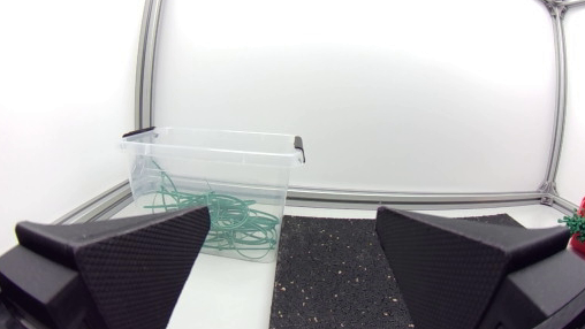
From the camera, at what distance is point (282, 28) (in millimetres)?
556

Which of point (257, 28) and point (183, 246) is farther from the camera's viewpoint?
point (257, 28)

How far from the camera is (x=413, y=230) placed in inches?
3.04

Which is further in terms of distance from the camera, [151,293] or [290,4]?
[290,4]

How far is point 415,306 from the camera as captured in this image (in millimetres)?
73

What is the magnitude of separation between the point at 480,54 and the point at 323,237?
2.157 feet

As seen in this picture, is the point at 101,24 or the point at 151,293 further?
the point at 101,24

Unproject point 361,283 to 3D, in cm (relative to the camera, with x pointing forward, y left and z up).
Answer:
(32.5, -9.4, -16.5)

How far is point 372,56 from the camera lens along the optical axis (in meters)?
0.569

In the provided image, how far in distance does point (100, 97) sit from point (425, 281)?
592 mm

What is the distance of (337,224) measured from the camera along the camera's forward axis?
0.501 meters

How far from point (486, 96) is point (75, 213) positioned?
40.34 inches

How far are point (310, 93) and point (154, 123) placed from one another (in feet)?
1.356

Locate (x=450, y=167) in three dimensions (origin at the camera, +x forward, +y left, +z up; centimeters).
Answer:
(63.6, -44.2, -1.4)

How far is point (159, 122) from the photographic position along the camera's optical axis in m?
0.619

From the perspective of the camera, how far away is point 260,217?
14.21 inches

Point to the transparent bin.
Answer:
(217, 173)

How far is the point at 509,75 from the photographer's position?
0.561m
